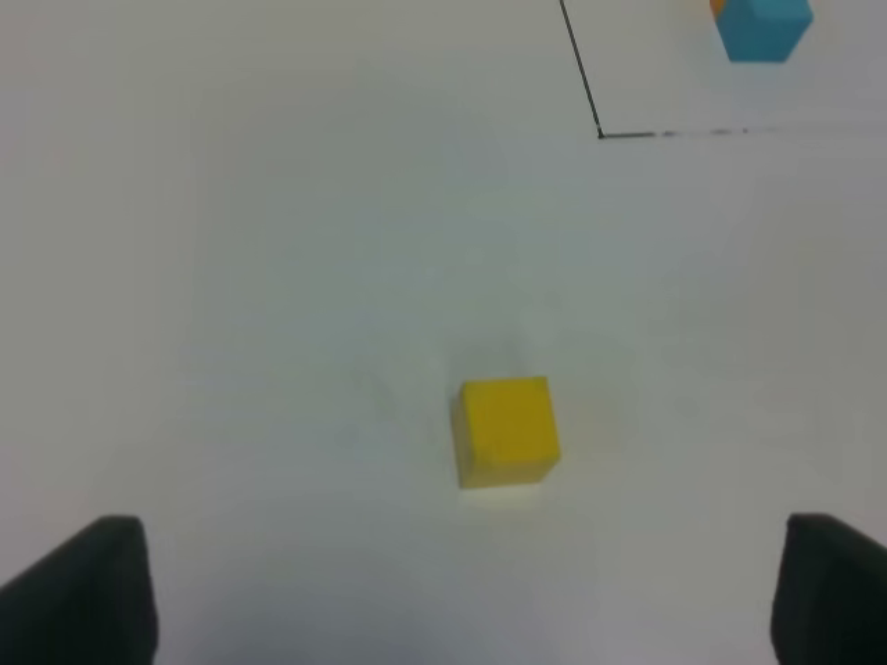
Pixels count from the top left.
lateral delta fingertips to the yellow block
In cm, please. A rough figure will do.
right 2 centimetres
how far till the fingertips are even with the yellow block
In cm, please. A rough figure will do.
about 22 centimetres
